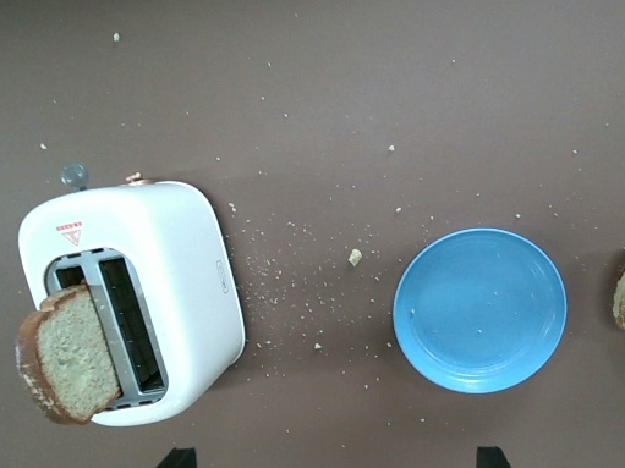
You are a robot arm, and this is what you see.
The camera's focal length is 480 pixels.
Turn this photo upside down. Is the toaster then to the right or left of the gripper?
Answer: Right
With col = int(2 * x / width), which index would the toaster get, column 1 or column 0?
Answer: Column 0
